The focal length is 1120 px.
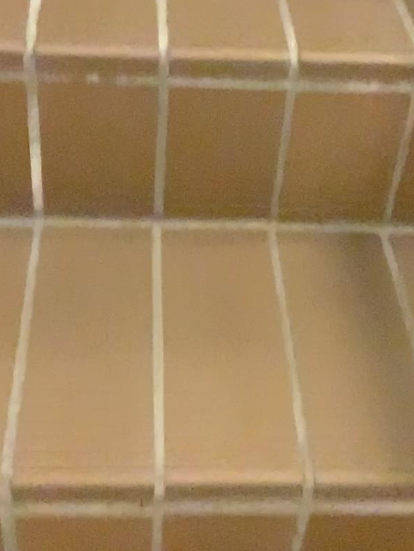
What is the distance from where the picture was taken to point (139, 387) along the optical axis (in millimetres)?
845

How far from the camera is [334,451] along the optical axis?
805mm

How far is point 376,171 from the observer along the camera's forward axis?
3.20 ft

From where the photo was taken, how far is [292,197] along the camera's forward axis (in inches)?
39.4

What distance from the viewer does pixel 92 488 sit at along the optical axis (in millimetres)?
775

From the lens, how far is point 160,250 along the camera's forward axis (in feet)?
3.21

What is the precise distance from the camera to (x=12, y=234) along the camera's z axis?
979 millimetres

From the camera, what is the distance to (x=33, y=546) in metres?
0.81

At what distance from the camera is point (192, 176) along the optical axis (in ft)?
3.18
